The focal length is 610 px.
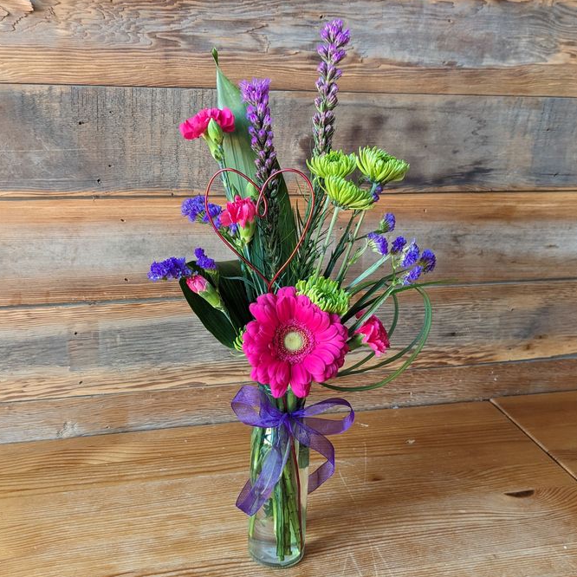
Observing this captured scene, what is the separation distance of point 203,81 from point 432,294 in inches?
20.3

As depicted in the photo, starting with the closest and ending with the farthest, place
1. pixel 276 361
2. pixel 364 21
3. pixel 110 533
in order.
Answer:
1. pixel 276 361
2. pixel 110 533
3. pixel 364 21

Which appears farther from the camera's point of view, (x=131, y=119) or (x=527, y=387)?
(x=527, y=387)

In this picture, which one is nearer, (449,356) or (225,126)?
(225,126)

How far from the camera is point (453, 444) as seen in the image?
100 cm

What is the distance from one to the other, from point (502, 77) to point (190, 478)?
2.58 ft

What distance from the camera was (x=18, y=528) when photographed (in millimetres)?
777

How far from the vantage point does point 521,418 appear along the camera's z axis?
1.09m

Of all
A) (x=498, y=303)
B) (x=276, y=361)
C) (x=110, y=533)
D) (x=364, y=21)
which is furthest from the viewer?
(x=498, y=303)

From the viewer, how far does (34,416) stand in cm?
96

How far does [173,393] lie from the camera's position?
3.29 ft

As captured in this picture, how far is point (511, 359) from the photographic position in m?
1.15

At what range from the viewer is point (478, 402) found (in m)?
1.14

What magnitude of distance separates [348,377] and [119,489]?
1.39 feet

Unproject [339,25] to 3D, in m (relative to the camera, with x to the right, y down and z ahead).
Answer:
(0.05, -0.25, 0.60)

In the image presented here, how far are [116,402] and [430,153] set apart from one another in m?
0.64

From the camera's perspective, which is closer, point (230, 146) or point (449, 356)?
point (230, 146)

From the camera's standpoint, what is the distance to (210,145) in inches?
23.6

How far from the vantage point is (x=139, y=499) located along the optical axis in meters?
0.83

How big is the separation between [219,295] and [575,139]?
2.48ft

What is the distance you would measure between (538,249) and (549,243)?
0.08ft

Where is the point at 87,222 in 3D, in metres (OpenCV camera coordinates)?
(-0.29, -0.10, 0.90)

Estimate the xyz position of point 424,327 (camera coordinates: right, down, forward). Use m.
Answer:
(0.15, 0.04, 0.66)
